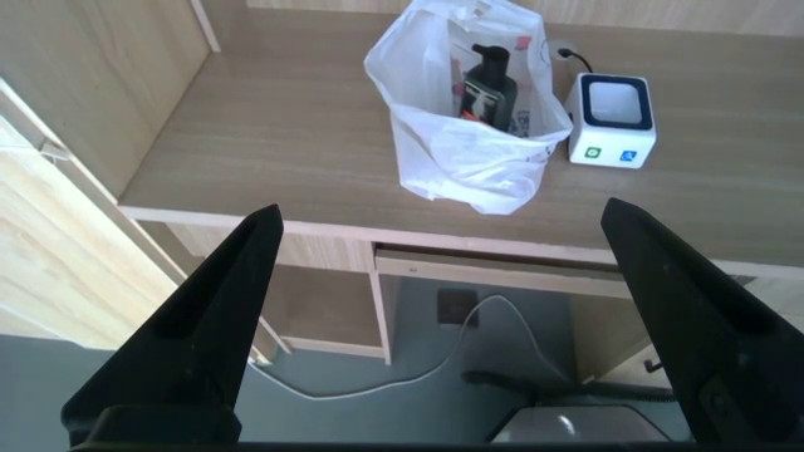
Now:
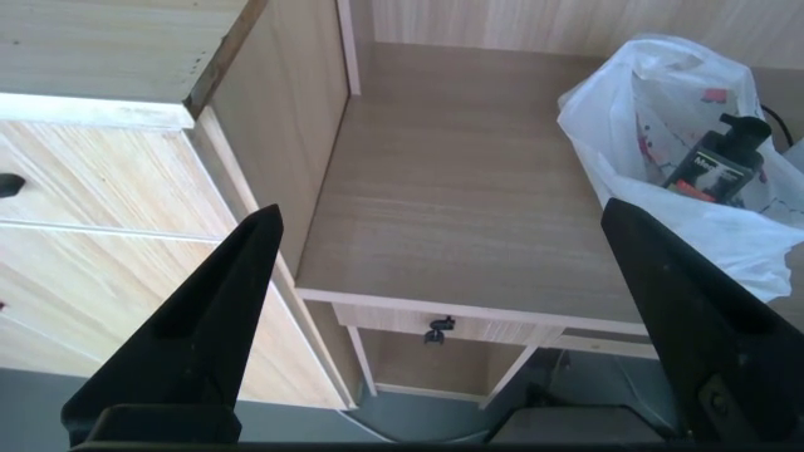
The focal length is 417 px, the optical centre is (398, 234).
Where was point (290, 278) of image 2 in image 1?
[112, 197]
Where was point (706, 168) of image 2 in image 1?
[474, 96]
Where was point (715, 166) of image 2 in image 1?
[478, 93]
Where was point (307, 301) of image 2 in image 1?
[141, 223]
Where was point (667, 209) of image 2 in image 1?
[423, 126]
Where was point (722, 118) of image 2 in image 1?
[475, 49]
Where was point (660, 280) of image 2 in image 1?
on the gripper
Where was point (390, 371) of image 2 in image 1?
[296, 325]
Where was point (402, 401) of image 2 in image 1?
[316, 356]
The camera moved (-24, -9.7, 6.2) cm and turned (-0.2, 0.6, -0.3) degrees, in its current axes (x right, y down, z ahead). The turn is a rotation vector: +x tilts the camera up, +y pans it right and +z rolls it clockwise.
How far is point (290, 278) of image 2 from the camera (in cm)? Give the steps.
In image 1: (112, 197)
Lens distortion: small
With the camera's turn undone = (112, 197) rotated by (0.2, -0.6, 0.3) degrees = (106, 194)
Disparity in x = 106 − 290 = -184 px
Pixels from centre = 106 − 398 = -292 px
Depth = (focal length × move right − pixels from centre × move ahead) / disparity = (417 × (-24) − (-292) × 6.2) / (-184) = (-10008 − (-1810.4)) / (-184) = -8197.6 / (-184) = 44.6 cm
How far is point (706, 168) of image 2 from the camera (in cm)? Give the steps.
In image 1: (474, 96)
Lens distortion: small
With the camera's turn undone = (474, 96) rotated by (0.2, -0.6, 0.3) degrees = (470, 95)
Disparity in x = 470 − 706 = -236 px
Pixels from centre = 470 − 398 = 72 px
Depth = (focal length × move right − pixels from centre × move ahead) / disparity = (417 × (-24) − 72 × 6.2) / (-236) = (-10008 − 446.4) / (-236) = -10454.4 / (-236) = 44.3 cm
